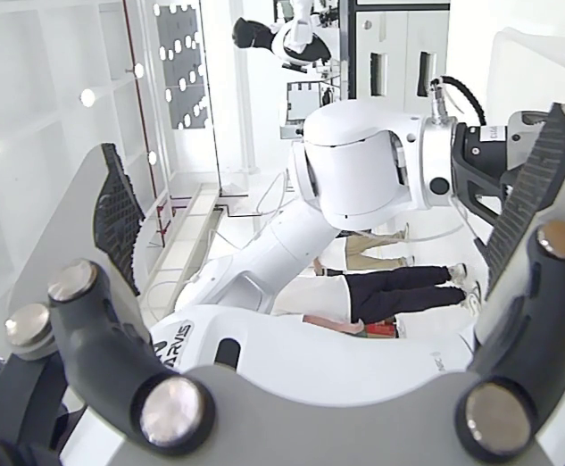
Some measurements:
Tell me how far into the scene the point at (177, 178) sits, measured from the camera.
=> 7.69 meters.
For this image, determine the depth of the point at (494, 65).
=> 0.39 meters.
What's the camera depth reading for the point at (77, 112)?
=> 5.51 meters.
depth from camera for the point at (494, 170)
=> 0.29 meters.
